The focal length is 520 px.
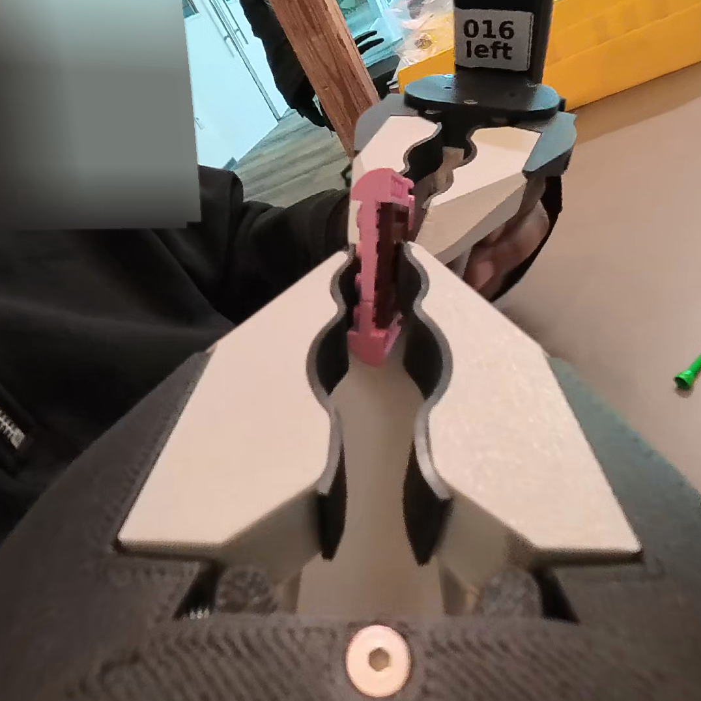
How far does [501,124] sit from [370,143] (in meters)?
0.059

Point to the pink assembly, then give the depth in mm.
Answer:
[370, 341], 139 mm

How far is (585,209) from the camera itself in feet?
1.147

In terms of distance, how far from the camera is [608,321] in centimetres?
26.8

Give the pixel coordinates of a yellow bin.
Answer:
(637, 10)

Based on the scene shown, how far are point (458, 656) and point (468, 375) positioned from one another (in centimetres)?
4.6

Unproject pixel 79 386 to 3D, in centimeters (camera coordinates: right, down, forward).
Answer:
(-11.6, 1.3, 23.9)

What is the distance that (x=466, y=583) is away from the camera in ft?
0.257

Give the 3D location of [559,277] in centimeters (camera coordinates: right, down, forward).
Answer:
(13.1, -4.7, 31.2)

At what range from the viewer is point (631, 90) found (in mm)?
451

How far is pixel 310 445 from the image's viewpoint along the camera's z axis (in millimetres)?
79

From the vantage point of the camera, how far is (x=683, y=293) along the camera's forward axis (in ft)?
0.841

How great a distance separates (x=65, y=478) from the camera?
0.077 meters

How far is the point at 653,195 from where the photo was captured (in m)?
0.326
